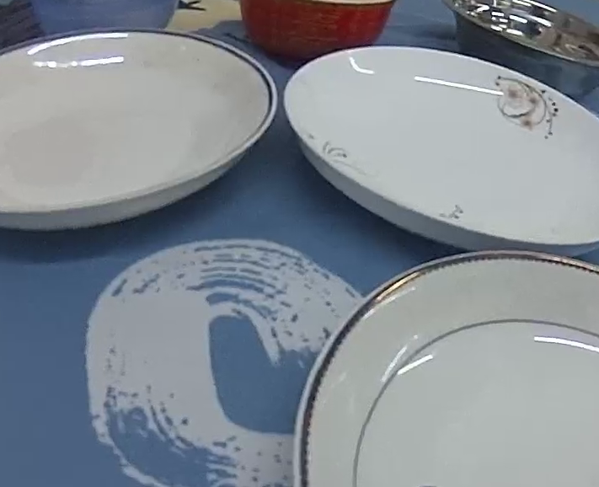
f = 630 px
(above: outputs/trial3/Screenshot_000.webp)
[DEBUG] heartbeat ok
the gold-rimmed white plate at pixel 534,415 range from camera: 0.186 metres.
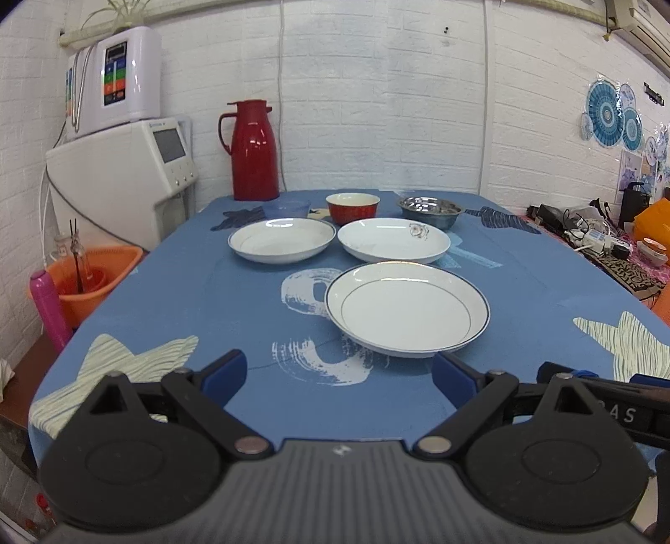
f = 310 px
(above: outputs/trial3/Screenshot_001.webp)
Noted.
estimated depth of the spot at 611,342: 0.288 metres.
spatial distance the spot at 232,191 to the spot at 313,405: 0.861 metres.
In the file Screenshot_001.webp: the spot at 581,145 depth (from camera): 0.944 metres.
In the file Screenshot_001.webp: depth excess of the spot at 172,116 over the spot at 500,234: 0.172 metres.
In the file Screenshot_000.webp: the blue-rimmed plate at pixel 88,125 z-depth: 0.300 metres.
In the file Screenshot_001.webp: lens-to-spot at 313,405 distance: 0.241 metres.
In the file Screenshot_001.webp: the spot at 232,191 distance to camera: 0.932 metres.
